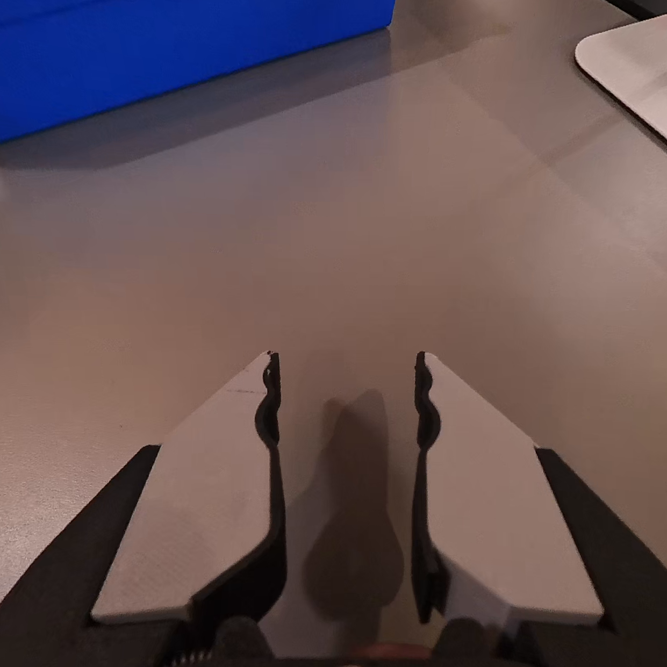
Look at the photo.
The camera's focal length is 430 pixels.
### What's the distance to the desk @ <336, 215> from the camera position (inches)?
9.4

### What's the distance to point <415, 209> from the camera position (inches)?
9.5

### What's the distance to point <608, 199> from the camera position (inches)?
9.6

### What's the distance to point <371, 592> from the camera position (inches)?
5.4

